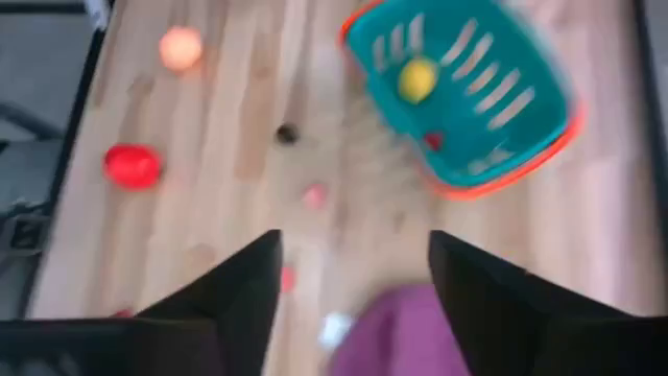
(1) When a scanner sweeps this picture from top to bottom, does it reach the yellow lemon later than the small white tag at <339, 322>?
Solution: no
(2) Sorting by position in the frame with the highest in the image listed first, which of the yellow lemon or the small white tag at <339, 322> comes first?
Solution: the yellow lemon
